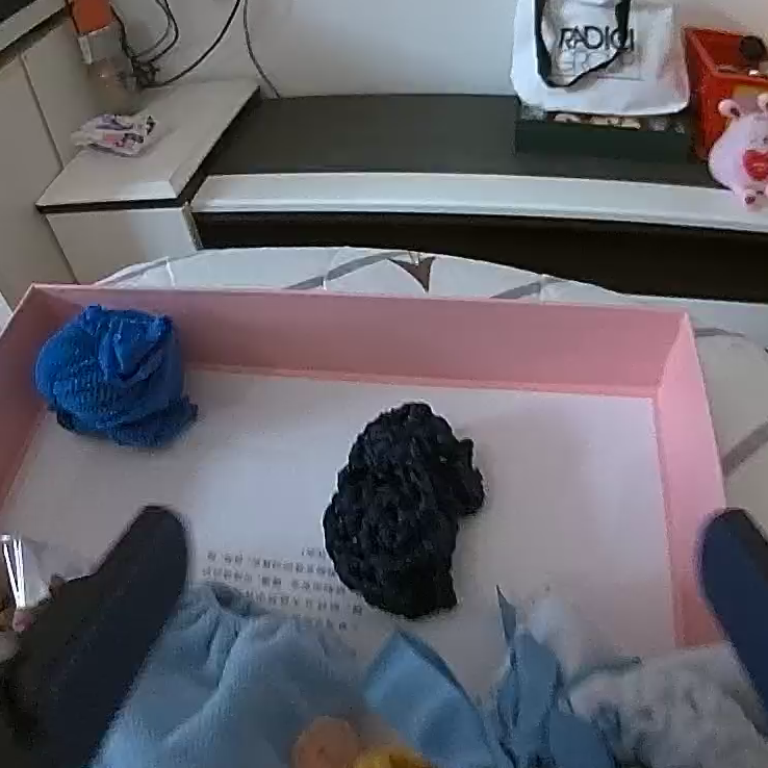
**Question:** Sweeping a sheet leftward across the whole view, which ends up covered first: the blue scrunchie at (112, 374) or the dark scrunchie at (407, 521)?
a. the blue scrunchie b. the dark scrunchie
**Answer:** b. the dark scrunchie

**Question:** Pulling the light blue cloth at (199, 748) toward the side edge of the photo it's farthest from: left or right?
a. left b. right
**Answer:** b. right

**Question:** Does moving the dark scrunchie at (407, 521) a short way to the right in the image take it farther from the blue scrunchie at (112, 374)?
a. yes b. no
**Answer:** a. yes

